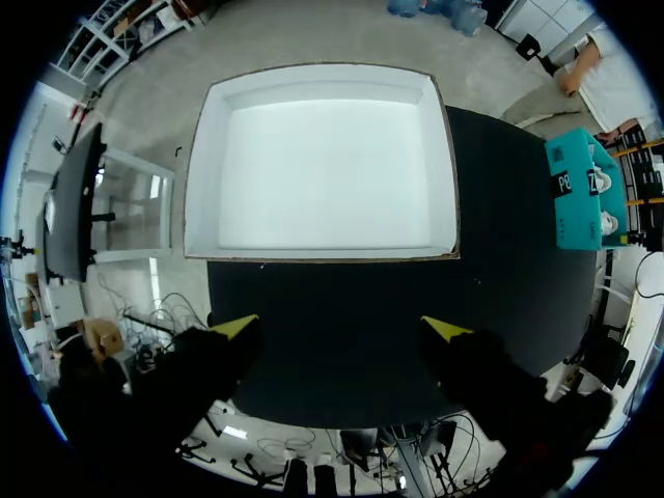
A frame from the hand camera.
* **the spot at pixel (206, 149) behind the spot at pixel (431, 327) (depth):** 20.6 cm
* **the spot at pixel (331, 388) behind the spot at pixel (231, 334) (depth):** 29.0 cm
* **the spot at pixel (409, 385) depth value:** 36.0 cm
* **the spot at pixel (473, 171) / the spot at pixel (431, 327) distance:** 39.0 cm
